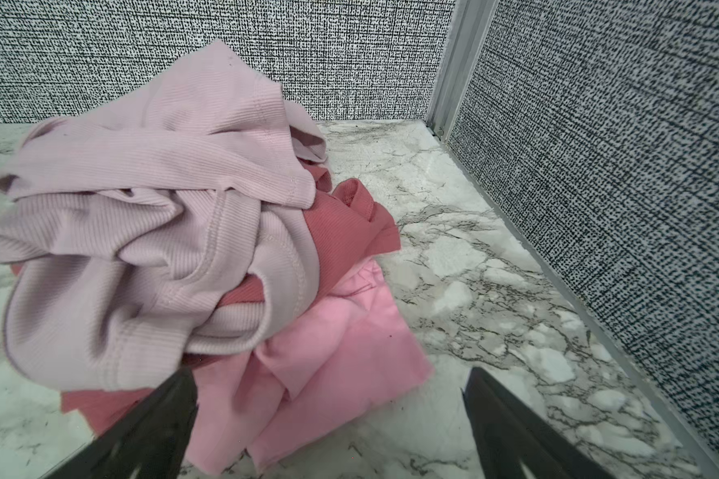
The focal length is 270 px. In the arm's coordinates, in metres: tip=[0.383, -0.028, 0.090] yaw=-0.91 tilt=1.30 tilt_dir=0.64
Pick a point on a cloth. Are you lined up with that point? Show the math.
Cloth: pixel (161, 190)
Spot straight below the gripper: (322, 444)
Gap right in the image ~ -0.085 m
Gap up in the image ~ 0.078 m
Image right, in the arm's axes = (cos(yaw), sin(yaw)) = (cos(-0.91), sin(-0.91)) = (0.614, -0.790)
Image up, in the arm's axes = (-sin(yaw), cos(yaw)) = (0.790, 0.614)
Move = gap right * image right + gap up * image up = -0.085 * (0.614, -0.790) + 0.078 * (0.790, 0.614) = (0.009, 0.115) m
Goal = tip + move = (0.383, -0.028) + (0.009, 0.115) = (0.392, 0.087) m
Distance to move = sqrt(0.009**2 + 0.115**2) = 0.115 m
Lined up (within 0.02 m)? 0.115 >= 0.02, so no
